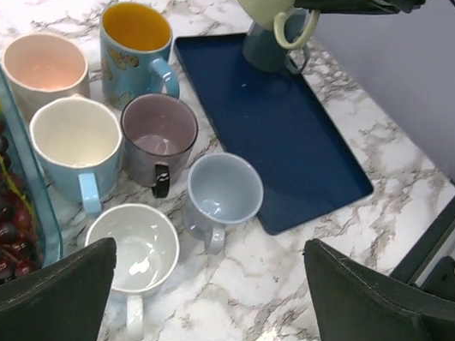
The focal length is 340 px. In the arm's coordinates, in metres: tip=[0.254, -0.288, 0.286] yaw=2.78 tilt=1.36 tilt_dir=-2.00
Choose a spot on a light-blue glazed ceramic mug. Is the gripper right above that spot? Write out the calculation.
Light-blue glazed ceramic mug: pixel (136, 35)
Spot straight below the gripper: (147, 326)
Gap right in the picture ~ -0.058 m
Gap up in the picture ~ 0.339 m
Picture right, in the arm's axes = (cos(yaw), sin(yaw)) = (cos(2.78), sin(2.78)) = (-0.935, 0.354)
Picture up, in the arm's axes = (-sin(yaw), cos(yaw)) = (-0.354, -0.935)
Move = gap right * picture right + gap up * picture up = -0.058 * (-0.935, 0.354) + 0.339 * (-0.354, -0.935) = (-0.066, -0.337) m
Target = tip + move = (0.254, -0.288) + (-0.066, -0.337) = (0.188, -0.625) m
Length of the move = sqrt((-0.066)**2 + (-0.337)**2) = 0.343 m
Lined up (within 0.02 m)? 0.343 >= 0.02, so no
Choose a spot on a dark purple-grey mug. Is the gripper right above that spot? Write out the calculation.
Dark purple-grey mug: pixel (158, 122)
Spot straight below the gripper: (147, 326)
Gap right in the picture ~ -0.015 m, after correcting for the viewing angle (in raw pixels, the point is right of the landing spot)
Gap up in the picture ~ 0.243 m
Picture right, in the arm's axes = (cos(yaw), sin(yaw)) = (cos(2.78), sin(2.78)) = (-0.935, 0.354)
Picture up, in the arm's axes = (-sin(yaw), cos(yaw)) = (-0.354, -0.935)
Move = gap right * picture right + gap up * picture up = -0.015 * (-0.935, 0.354) + 0.243 * (-0.354, -0.935) = (-0.072, -0.233) m
Target = tip + move = (0.254, -0.288) + (-0.072, -0.233) = (0.182, -0.521) m
Length of the move = sqrt((-0.072)**2 + (-0.233)**2) = 0.244 m
Lined up (within 0.02 m)? 0.244 >= 0.02, so no
